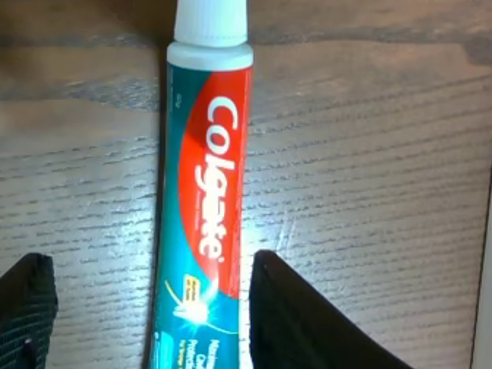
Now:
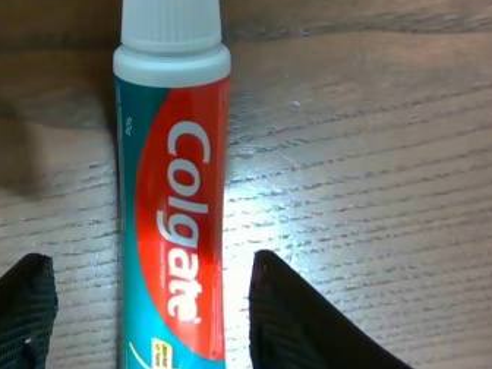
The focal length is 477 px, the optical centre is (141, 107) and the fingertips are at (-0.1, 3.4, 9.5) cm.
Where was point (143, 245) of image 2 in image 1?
[183, 194]
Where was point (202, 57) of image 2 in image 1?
[234, 51]
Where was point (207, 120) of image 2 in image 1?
[236, 97]
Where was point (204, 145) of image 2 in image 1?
[233, 116]
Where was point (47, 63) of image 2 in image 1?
[112, 56]
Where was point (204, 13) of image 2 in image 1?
[236, 20]
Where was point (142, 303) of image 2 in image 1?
[178, 244]
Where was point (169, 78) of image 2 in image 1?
[210, 64]
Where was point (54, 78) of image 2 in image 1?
[117, 67]
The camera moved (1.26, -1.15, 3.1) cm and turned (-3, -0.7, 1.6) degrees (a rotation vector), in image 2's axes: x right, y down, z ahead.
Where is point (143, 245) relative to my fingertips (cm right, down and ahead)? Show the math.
Match in image 1: (183, 194)
Lens distortion: small
Without the rotation = (183, 194) rotated by (3, 0.7, -1.6) degrees = (191, 167)
Shift in y = 167 - 245 = -78 px
Pixels from centre = 167 - 107 = 60 px
Depth = (focal length * move down - pixels from centre * move ahead) / shift = (477 * (-1.15) - 60 * 3.1) / (-78) = (-548.55 - 186) / (-78) = -734.55 / (-78) = 9.4 cm
Right of the camera = (x - centre x) * depth / focal length = (143 - 141) * 9.4 / 477 = 0.0 cm
Down from the camera = (y - centre y) * depth / focal length = (245 - 107) * 9.4 / 477 = 2.7 cm
From the fingertips = (right, down, depth) - fingertips = (0.0, 2.7, 9.4) - (-0.1, 3.4, 9.5) = (0.1, -0.7, -0.1) cm
Is that point where the fingertips would close? yes
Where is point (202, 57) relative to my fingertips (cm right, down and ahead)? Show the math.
Match in image 1: (234, 51)
Lens distortion: small
Without the rotation = (234, 51) rotated by (3, 0.7, -1.6) degrees = (239, 23)
Shift in x = 239 - 202 = 37 px
Pixels from centre = 239 - 141 = 98 px
Depth = (focal length * move right - pixels from centre * move ahead) / shift = (477 * 1.26 - 98 * 3.1) / 37 = (601.02 - 303.8) / 37 = 297.22 / 37 = 8.0 cm
Right of the camera = (x - centre x) * depth / focal length = (202 - 141) * 8.0 / 477 = 1.0 cm
Down from the camera = (y - centre y) * depth / focal length = (57 - 107) * 8.0 / 477 = -0.8 cm
From the fingertips = (right, down, depth) - fingertips = (1.0, -0.8, 8.0) - (-0.1, 3.4, 9.5) = (1.1, -4.2, -1.5) cm
Is that point where the fingertips would close? no
